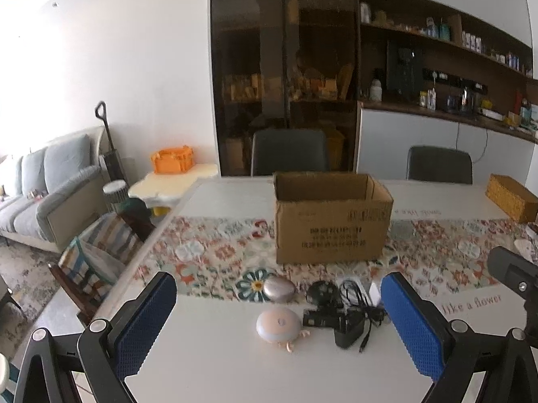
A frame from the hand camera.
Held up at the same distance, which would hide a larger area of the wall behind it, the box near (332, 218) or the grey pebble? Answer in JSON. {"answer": "the box"}
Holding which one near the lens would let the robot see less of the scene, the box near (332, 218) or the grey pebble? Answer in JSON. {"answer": "the box"}
